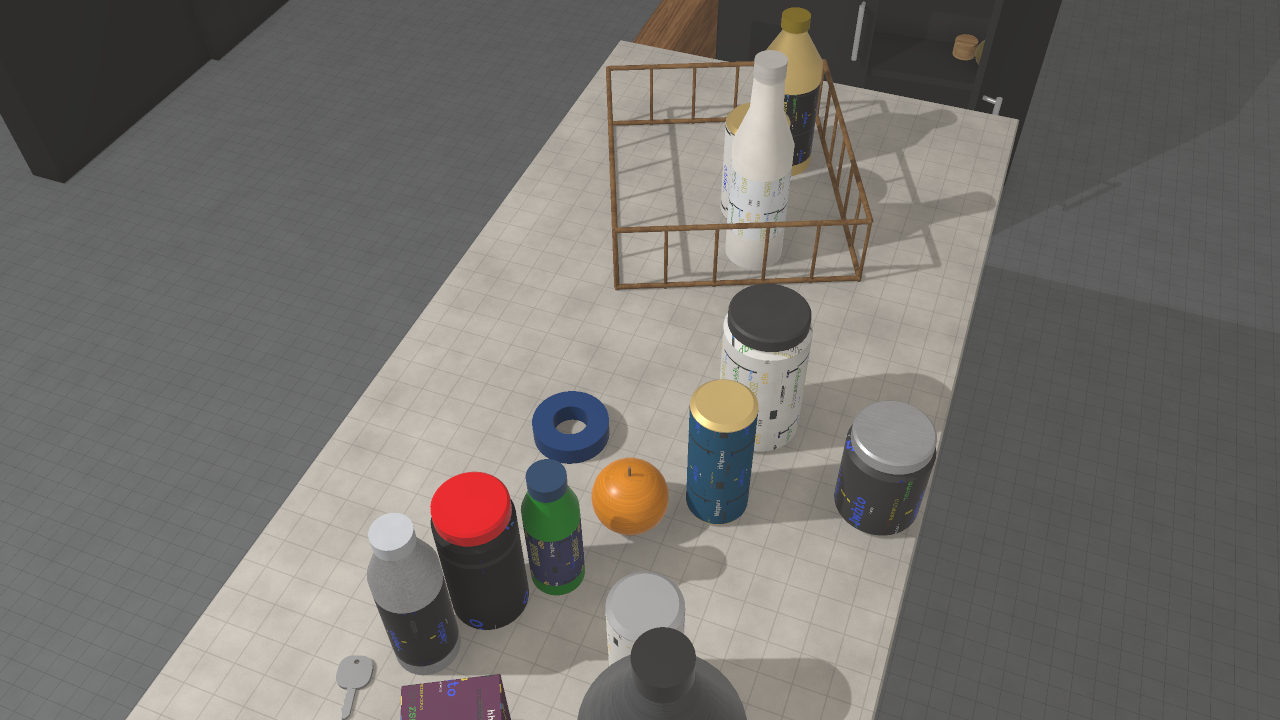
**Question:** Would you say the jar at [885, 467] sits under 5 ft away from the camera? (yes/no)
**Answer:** Yes.

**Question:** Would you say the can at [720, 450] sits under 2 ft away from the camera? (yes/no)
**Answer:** No.

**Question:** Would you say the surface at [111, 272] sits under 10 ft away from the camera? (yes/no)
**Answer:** Yes.

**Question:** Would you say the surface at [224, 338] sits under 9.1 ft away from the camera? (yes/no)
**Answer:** Yes.

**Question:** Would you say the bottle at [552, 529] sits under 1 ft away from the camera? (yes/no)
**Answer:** No.

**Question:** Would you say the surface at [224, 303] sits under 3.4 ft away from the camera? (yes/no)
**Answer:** No.

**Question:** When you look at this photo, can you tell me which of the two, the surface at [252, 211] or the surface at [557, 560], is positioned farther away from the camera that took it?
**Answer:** The surface at [252, 211].

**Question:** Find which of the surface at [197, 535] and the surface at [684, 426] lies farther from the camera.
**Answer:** The surface at [197, 535].

